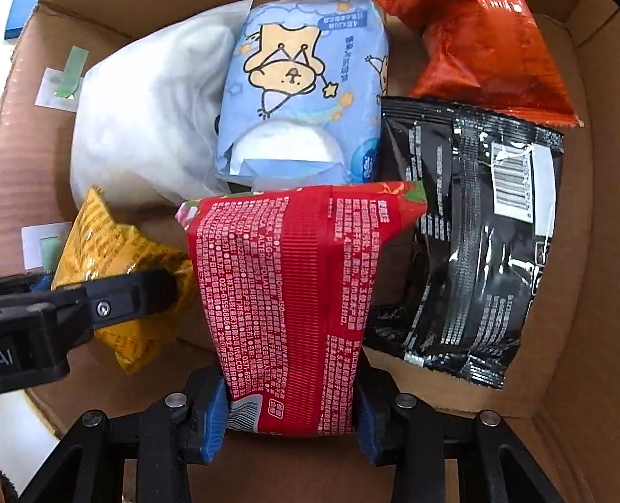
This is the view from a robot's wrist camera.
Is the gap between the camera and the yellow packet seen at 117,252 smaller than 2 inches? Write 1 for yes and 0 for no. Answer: 0
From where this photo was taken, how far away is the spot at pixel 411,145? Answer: The distance from the camera to the spot at pixel 411,145 is 4.0 inches.
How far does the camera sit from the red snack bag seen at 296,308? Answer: The distance from the camera to the red snack bag seen at 296,308 is 3.1 inches.
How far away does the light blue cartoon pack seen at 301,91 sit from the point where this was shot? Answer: The camera depth at the light blue cartoon pack seen at 301,91 is 4.2 inches.
